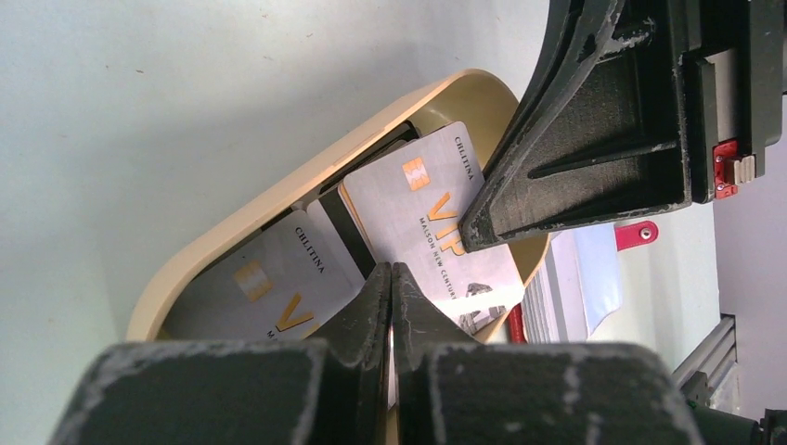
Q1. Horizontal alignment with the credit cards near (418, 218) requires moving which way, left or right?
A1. right

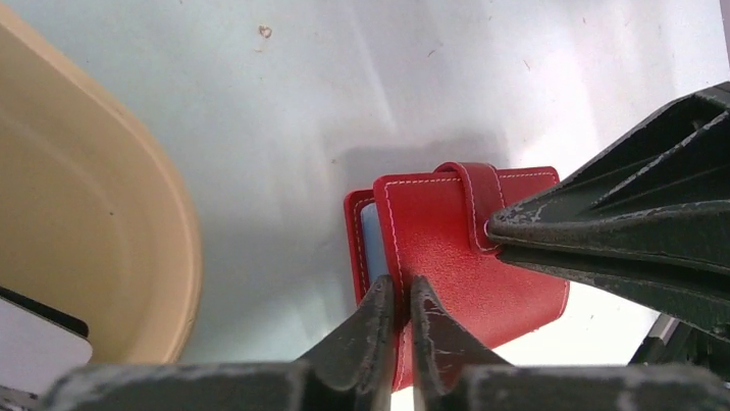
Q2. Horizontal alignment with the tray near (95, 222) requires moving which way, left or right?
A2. left

